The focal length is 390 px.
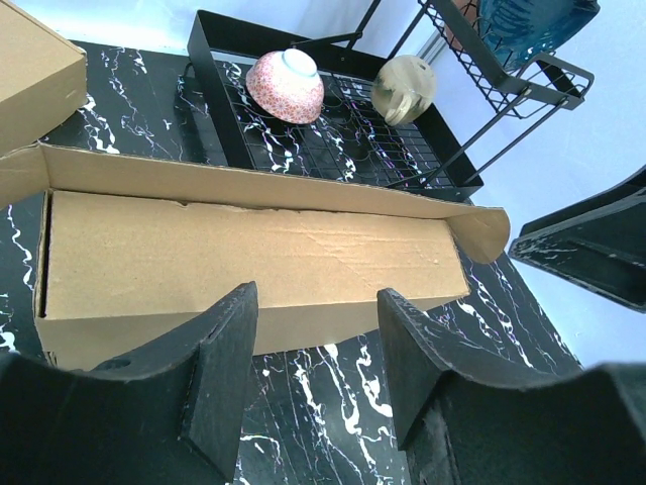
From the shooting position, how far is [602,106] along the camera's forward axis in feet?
1.96

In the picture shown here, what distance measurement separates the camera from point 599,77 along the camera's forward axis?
0.59 meters

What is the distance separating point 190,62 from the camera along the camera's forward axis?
548mm

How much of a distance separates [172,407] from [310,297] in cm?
15.4

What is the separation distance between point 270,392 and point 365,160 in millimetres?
398

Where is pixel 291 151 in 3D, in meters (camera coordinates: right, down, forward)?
(-0.047, -0.134, 0.554)

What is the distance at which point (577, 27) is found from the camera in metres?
0.48

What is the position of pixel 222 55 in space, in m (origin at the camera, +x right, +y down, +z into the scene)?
(-0.148, -0.278, 0.569)

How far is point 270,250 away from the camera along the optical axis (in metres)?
0.22

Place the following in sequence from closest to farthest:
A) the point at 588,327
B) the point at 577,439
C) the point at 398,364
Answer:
the point at 577,439, the point at 398,364, the point at 588,327

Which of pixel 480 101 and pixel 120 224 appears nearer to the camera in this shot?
pixel 120 224

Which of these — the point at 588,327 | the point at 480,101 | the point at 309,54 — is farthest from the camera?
the point at 480,101

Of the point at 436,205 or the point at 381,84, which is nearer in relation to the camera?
the point at 436,205

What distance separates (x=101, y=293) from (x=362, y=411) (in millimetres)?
307

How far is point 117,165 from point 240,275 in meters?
0.08

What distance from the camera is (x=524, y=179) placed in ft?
2.30

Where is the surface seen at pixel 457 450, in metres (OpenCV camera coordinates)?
(0.023, 0.036, 0.068)

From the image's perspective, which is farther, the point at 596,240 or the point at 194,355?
the point at 596,240

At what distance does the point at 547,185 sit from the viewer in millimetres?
673

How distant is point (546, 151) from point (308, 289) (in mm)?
619

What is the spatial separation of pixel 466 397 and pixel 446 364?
0.46 inches

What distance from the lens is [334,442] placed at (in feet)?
1.22

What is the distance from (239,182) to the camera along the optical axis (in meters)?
0.19
